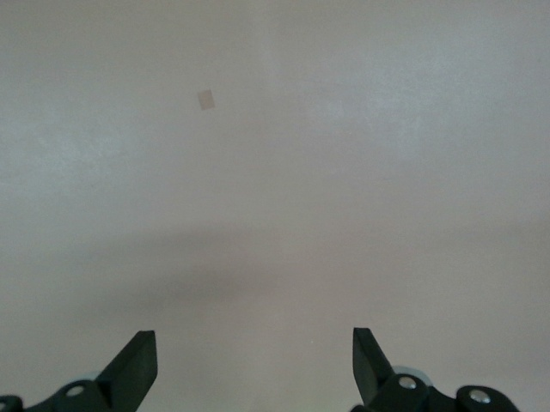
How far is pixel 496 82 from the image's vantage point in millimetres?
540

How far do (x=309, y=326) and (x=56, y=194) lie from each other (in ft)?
1.697

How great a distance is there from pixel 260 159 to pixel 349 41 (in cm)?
23.8

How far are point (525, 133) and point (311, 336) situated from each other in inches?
20.13

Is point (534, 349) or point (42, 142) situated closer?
point (42, 142)

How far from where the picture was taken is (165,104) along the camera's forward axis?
55.9cm

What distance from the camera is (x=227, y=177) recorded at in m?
0.577

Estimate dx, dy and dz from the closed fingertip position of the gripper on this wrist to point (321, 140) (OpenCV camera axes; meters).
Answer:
(0.085, -0.180, 0.398)

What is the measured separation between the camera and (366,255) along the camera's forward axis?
0.594m

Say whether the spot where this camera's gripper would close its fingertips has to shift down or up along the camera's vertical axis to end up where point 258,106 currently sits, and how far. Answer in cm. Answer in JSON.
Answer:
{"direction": "up", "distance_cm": 23.4}

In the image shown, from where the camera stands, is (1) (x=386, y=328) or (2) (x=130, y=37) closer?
(2) (x=130, y=37)

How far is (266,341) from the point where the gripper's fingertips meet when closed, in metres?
0.499

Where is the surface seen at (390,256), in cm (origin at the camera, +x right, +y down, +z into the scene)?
(20.1, 8.3, 59.3)

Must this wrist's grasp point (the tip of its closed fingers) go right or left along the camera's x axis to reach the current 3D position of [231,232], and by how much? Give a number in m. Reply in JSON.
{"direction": "left", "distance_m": 0.071}

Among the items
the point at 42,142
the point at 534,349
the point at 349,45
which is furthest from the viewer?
the point at 534,349

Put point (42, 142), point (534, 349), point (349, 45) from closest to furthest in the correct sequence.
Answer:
point (349, 45), point (42, 142), point (534, 349)

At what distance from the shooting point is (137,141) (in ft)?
1.871

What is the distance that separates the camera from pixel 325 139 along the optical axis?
1.844ft

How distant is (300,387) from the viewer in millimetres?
641

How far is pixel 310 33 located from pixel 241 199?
29.5cm

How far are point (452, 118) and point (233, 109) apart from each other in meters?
0.366

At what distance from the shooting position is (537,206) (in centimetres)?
57.2

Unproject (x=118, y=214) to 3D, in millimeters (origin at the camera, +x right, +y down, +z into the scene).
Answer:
(-285, 8, 593)

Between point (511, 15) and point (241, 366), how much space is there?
75.9 centimetres

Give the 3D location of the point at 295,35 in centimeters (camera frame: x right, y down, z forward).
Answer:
(2.8, -28.2, 53.5)

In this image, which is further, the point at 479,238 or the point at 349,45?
the point at 479,238

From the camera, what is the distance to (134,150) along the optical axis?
573 millimetres
